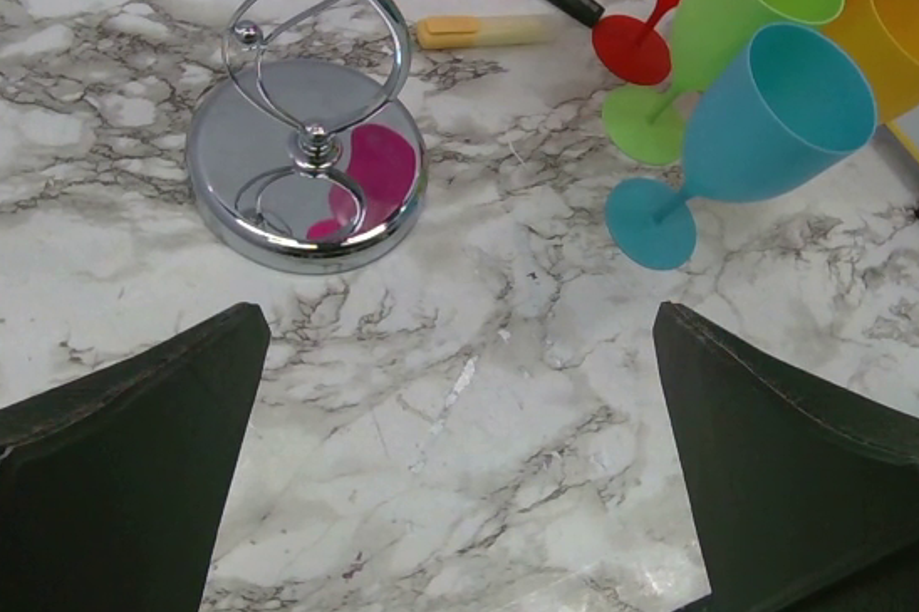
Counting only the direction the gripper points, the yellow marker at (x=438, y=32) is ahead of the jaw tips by 34 centimeters.
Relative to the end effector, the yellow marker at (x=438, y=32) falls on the left.
